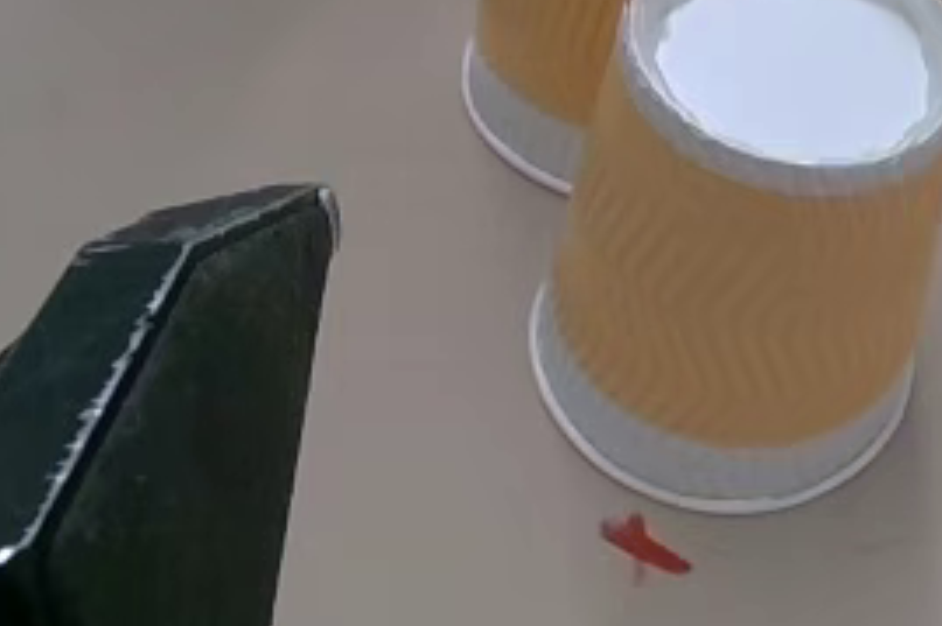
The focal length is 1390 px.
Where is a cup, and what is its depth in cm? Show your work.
Position in the image: (730, 309)
Endpoints: (584, 166), (929, 271)
Apparent size = √((929 − 584)² + (271 − 166)²) = 361 px
Physical size ≈ 6.0 cm
Distance from the camera = focal length × physical size / apparent size = 1390 × 6.0 / 361 = 23.1 cm
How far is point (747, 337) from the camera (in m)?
0.217
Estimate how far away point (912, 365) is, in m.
0.259
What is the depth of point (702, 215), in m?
0.202
